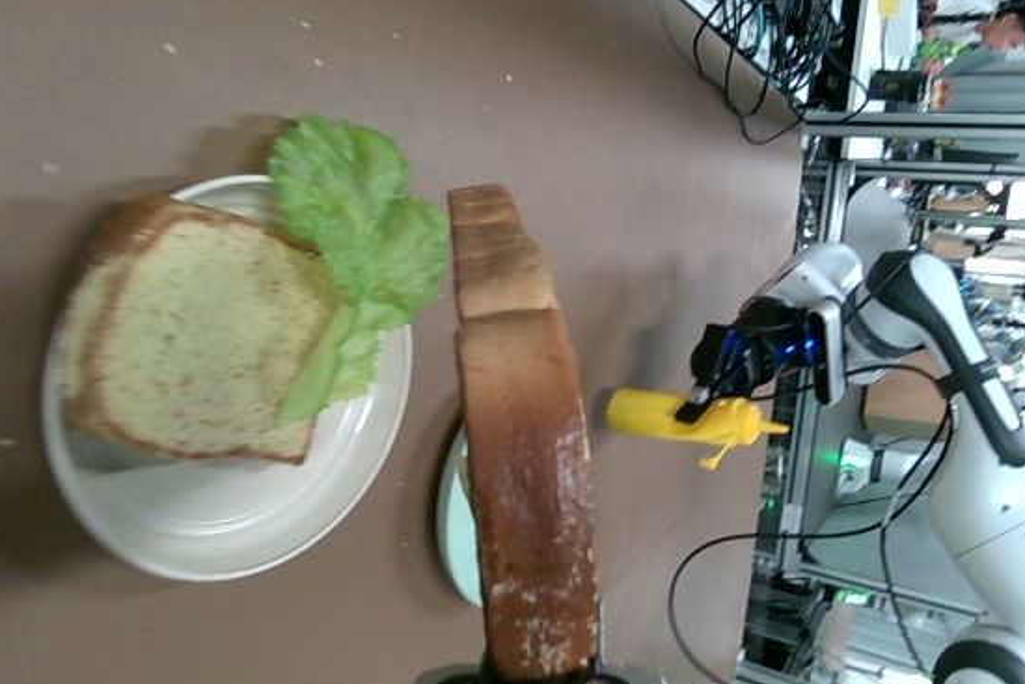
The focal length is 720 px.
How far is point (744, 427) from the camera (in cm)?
74.9
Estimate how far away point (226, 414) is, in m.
0.333
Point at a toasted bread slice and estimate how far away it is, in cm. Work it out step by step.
Position in the image: (200, 308)
Opposite edges: (172, 455), (221, 212)
Size in pixels = √((221 − 172)² + (455 − 212)²) = 248 px
Actual size ≈ 10.7 cm
Depth = focal length × actual size ÷ size in pixels = 720 × 10.7 ÷ 248 = 31.1 cm
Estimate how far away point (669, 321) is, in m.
0.925
